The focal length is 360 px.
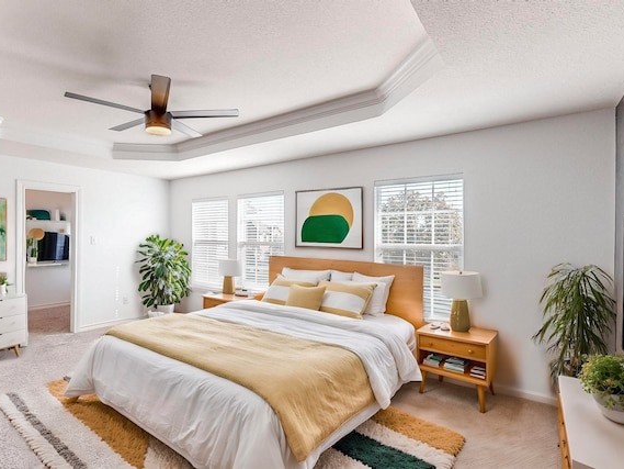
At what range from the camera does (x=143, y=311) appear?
5850 millimetres

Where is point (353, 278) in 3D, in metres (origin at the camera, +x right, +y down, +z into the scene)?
(0.45, 0.47, 3.85)

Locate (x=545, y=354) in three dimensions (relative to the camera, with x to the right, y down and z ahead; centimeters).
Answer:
(195, 100, 301)

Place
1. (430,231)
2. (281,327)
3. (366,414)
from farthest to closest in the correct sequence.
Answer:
(430,231), (281,327), (366,414)

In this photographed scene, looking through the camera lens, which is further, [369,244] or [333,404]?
[369,244]

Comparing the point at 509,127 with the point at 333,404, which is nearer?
the point at 333,404

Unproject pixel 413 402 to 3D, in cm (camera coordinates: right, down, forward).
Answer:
(85, 140, 298)

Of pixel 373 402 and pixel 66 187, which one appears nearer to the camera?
pixel 373 402

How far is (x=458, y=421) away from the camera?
106 inches

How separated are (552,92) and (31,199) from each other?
26.4ft

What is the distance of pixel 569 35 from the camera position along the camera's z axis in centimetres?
179

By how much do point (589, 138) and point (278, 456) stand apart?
3.17 metres

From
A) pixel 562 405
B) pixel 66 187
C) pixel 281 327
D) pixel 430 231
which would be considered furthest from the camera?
pixel 66 187

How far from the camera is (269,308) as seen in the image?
348 cm

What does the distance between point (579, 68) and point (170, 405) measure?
317 centimetres

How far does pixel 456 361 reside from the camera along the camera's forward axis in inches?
121

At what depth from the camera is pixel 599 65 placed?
2094 mm

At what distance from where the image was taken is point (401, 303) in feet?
11.8

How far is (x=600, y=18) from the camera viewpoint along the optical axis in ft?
5.39

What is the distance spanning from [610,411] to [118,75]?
3.59 meters

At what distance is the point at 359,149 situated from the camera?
13.3 ft

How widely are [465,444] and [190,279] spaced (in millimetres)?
4783

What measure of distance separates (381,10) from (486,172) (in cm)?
196
